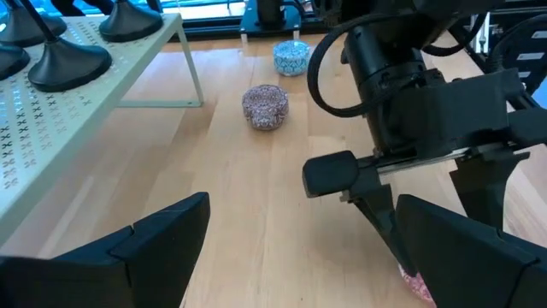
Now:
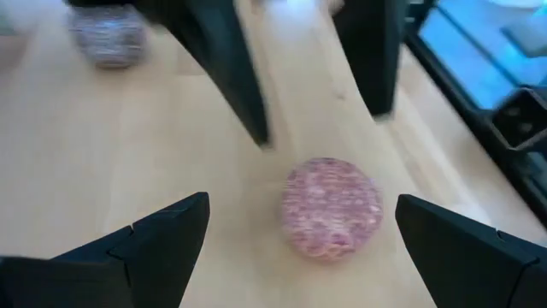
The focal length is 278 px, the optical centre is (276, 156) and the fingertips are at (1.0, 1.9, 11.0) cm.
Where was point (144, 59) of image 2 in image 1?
[285, 123]
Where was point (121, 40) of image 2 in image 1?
[274, 113]
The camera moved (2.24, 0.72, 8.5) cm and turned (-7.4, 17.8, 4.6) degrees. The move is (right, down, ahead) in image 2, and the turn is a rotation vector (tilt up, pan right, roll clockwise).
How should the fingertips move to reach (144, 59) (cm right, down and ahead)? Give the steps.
Same point in image 1: (285, 123)
Lens distortion: small
Without the rotation = (285, 123) rotated by (7.4, -17.8, -4.6) degrees = (191, 86)
Parallax in x = 191 - 144 = 47 px
Pixels from centre = 191 - 276 = -85 px
Depth = (focal length · move right - pixels from centre · move ahead) / parallax = (278 · 2.24 - (-85) · 8.5) / 47 = (622.72 - (-722.5)) / 47 = 1345.22 / 47 = 28.6 cm
Right of the camera ≈ -13.6 cm
Down from the camera ≈ -10.1 cm
Offset = (right, down, depth) - fingertips = (-13.6, -10.1, 28.6) - (1.0, 1.9, 11.0) = (-14.6, -12.0, 17.6) cm
Would the fingertips close on that exact spot? no
